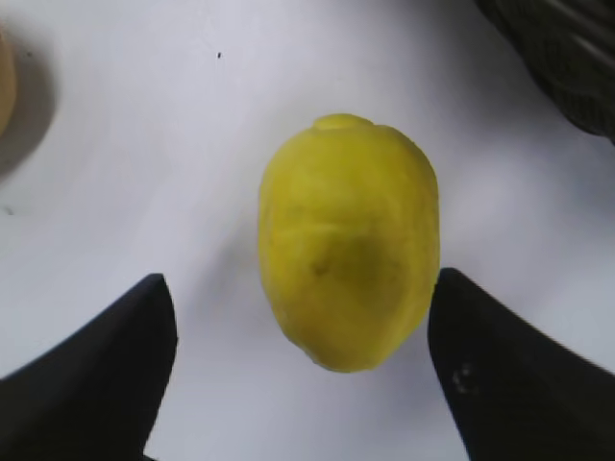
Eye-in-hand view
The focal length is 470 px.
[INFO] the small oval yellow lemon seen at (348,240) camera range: 13 centimeters
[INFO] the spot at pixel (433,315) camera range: 12 centimeters
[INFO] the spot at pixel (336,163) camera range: 14 centimeters
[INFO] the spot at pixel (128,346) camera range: 9 centimeters
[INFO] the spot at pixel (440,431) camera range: 21 centimeters
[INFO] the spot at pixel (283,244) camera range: 14 centimeters
